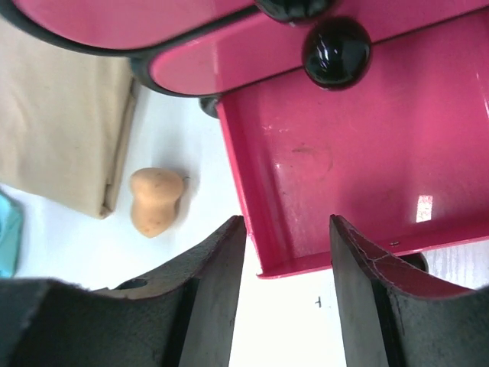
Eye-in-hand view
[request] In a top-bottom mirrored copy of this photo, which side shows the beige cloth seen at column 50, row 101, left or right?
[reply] left
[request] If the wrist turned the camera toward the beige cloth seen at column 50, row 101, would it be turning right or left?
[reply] left
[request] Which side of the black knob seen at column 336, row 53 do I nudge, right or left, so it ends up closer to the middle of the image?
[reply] right
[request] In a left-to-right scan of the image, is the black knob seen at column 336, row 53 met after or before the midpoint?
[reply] after
